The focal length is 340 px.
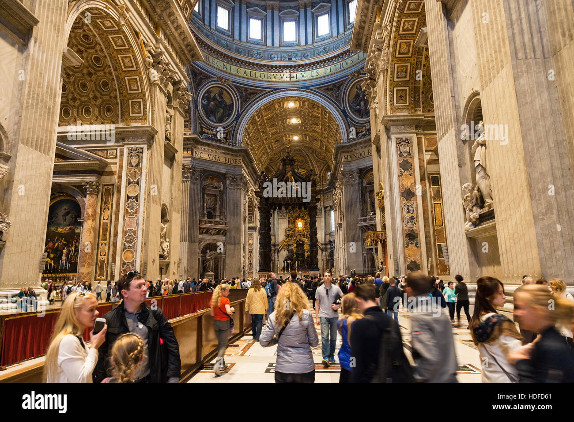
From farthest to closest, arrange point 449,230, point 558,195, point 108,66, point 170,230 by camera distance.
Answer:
point 170,230
point 108,66
point 449,230
point 558,195

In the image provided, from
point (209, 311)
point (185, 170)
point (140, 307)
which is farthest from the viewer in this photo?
point (185, 170)

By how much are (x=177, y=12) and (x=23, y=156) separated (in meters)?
9.69

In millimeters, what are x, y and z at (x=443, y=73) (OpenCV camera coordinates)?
(3412, -2980, 7480)

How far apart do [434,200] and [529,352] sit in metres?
11.0

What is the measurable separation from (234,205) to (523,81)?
24431 mm

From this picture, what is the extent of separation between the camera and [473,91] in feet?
21.1

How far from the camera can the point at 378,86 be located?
14.0 meters

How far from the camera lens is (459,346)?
18.0ft

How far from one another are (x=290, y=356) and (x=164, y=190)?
12959 millimetres

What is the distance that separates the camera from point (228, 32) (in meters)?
28.3

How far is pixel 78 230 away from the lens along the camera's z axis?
12.8 metres

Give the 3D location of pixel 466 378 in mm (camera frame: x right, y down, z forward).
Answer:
(1999, 1871, 3832)

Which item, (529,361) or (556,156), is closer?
(529,361)

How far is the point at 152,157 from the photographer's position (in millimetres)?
12688

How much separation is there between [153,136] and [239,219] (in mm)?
15683

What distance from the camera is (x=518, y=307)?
6.14ft

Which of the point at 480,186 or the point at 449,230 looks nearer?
the point at 480,186

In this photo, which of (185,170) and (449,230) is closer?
(449,230)

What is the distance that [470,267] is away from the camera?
6.62 m

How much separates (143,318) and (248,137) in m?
31.4

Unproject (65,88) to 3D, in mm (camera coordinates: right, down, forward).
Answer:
(-8246, -4554, 12789)

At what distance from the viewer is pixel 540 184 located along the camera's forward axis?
4.70 m
